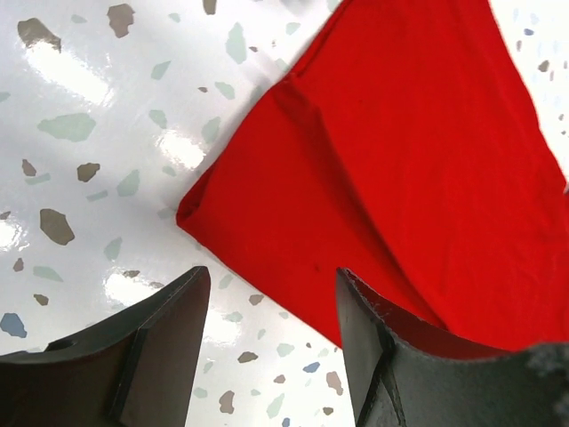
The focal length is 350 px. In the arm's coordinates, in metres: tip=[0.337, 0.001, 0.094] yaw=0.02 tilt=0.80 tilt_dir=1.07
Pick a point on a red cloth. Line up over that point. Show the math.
Red cloth: pixel (394, 162)
Spot straight below the gripper: (215, 233)
Offset right in the image ≈ 0.152 m
Offset up in the image ≈ 0.045 m
Image right, in the arm's axes = (cos(yaw), sin(yaw)) = (cos(0.02), sin(0.02)) = (1.000, 0.020)
Image up, in the arm's axes = (-sin(yaw), cos(yaw)) = (-0.020, 1.000)
Move = offset right × image right + offset up × image up = 0.152 × (1.000, 0.020) + 0.045 × (-0.020, 1.000) = (0.151, 0.048) m
Goal = tip + move = (0.337, 0.001) + (0.151, 0.048) = (0.488, 0.049) m
Length of the move = √(0.151² + 0.048²) = 0.158 m
Lined up before moving (within 0.02 m)? 0.158 ≥ 0.02, so no
